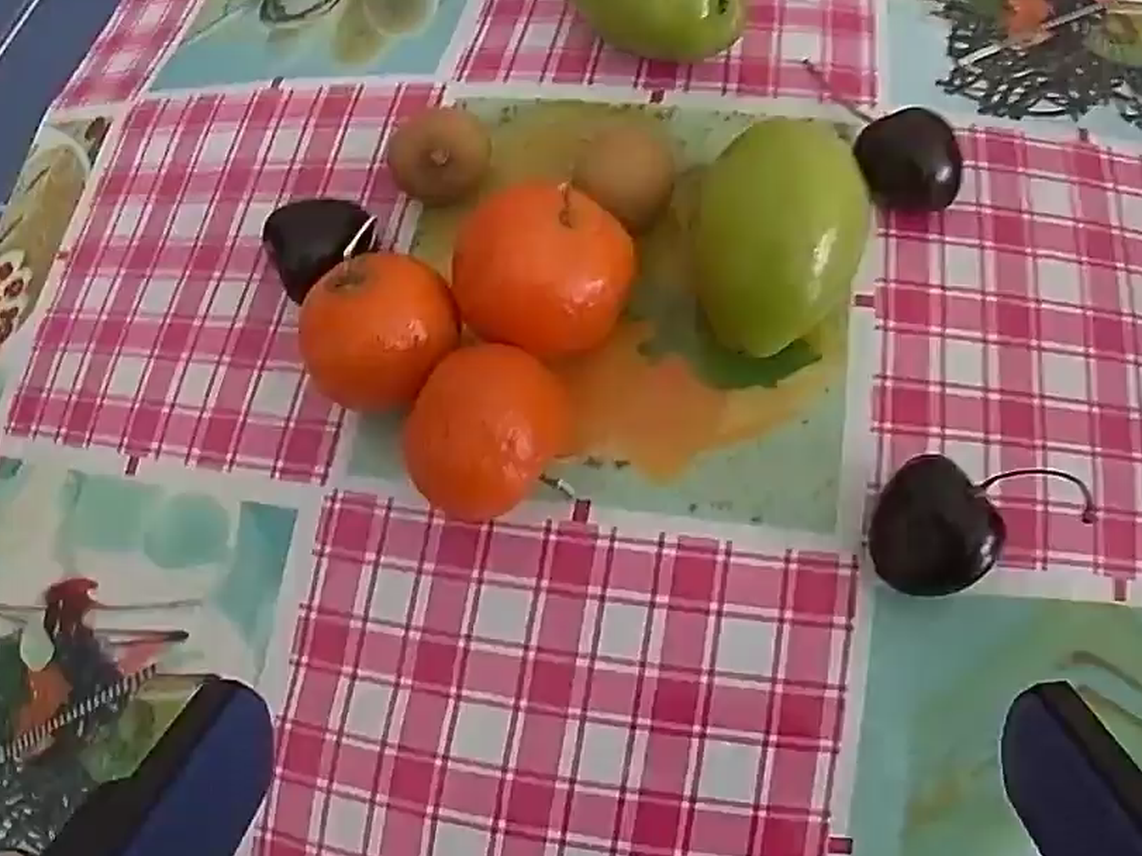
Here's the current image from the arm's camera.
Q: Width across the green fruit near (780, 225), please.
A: 3.8cm
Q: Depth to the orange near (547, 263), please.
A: 17.7cm
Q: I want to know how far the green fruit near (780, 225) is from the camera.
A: 17.6cm
